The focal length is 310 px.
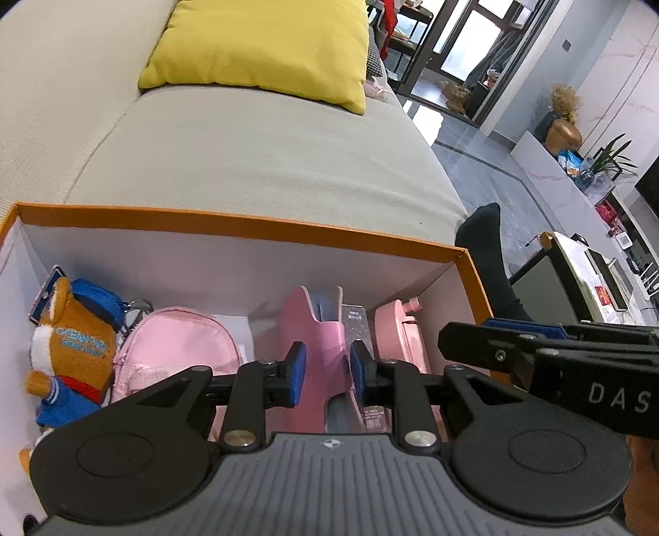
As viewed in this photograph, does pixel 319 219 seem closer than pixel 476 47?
Yes

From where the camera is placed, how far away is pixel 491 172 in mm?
1898

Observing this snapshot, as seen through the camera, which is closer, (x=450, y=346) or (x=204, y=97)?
(x=450, y=346)

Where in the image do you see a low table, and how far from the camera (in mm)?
(577, 280), 582 mm

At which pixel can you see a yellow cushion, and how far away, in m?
[264, 45], 0.444 m

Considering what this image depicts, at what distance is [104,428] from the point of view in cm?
5.1

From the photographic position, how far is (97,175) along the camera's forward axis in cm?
29.5

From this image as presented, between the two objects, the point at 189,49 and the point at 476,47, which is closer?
the point at 189,49

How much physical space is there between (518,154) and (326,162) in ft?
8.805

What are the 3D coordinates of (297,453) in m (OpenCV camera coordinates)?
(-0.007, 0.037, 0.057)

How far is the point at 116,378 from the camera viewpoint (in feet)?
0.501

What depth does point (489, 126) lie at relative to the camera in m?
2.362

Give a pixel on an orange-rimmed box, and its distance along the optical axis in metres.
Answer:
(247,225), 0.157 metres

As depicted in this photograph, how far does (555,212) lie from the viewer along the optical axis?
1.876 metres

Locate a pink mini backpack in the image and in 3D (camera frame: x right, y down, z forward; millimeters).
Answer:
[177,351], at (-96, 47, 175)

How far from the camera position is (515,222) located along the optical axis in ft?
5.230

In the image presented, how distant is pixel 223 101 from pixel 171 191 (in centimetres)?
23.7

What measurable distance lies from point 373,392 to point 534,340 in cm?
6.3

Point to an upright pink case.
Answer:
(321, 330)

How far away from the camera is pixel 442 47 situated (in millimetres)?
2755

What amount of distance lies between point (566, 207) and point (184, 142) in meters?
2.446

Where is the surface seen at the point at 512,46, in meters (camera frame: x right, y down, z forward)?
(1.833, -2.316, 2.041)

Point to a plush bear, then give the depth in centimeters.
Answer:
[70,342], 12.5 centimeters
